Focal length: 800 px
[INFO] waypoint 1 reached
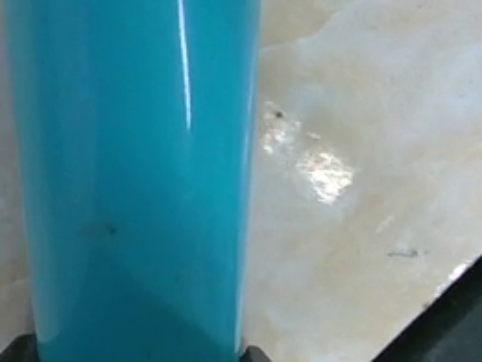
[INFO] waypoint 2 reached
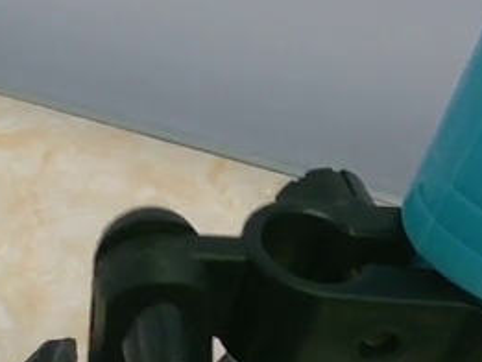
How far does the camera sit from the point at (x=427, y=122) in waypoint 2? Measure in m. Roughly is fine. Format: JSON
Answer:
{"value_m": 0.66}
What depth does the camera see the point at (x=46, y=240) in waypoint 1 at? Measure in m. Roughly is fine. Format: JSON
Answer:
{"value_m": 0.11}
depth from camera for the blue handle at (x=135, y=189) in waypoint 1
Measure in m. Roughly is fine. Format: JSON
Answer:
{"value_m": 0.10}
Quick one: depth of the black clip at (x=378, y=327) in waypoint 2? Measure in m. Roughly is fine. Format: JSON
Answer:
{"value_m": 0.11}
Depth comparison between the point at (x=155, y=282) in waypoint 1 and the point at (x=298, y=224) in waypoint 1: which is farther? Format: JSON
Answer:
{"value": "point at (x=298, y=224) in waypoint 1"}
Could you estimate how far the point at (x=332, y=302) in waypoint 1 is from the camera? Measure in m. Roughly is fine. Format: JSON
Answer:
{"value_m": 0.15}
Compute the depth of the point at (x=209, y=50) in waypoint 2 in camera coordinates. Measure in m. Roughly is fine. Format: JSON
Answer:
{"value_m": 0.67}
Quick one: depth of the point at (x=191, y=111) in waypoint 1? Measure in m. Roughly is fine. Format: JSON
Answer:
{"value_m": 0.10}
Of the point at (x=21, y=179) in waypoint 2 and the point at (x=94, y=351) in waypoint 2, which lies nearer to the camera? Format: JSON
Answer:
{"value": "point at (x=94, y=351) in waypoint 2"}
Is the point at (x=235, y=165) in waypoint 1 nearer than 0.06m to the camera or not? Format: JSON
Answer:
{"value": false}
